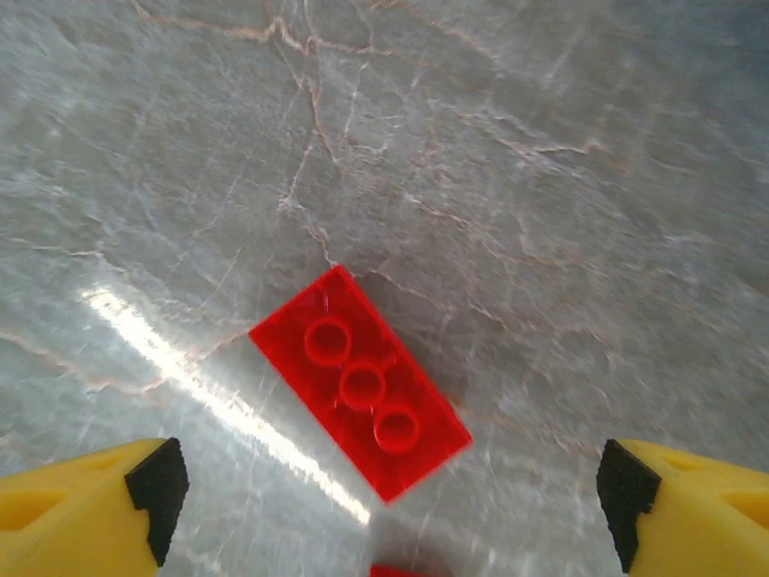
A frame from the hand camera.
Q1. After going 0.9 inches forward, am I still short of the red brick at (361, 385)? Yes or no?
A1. Yes.

